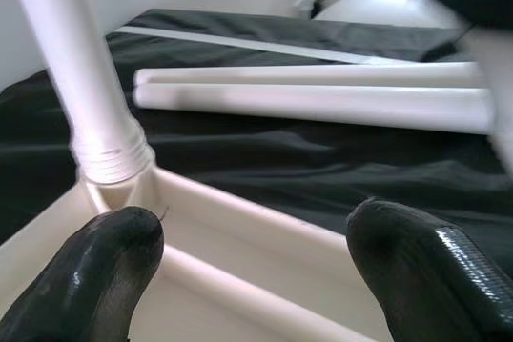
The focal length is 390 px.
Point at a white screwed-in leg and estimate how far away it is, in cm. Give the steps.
Pixel: (112, 151)
Edges: (53, 83), (111, 60)
Apparent size = √((111 - 53)² + (83 - 60)²) = 62 px
Actual size ≈ 4.0 cm
Distance from the camera = focal length · actual size / apparent size = 390 · 4.0 / 62 = 25.2 cm
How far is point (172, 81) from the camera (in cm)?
44.4
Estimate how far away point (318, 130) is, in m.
0.388
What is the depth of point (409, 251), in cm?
7.3
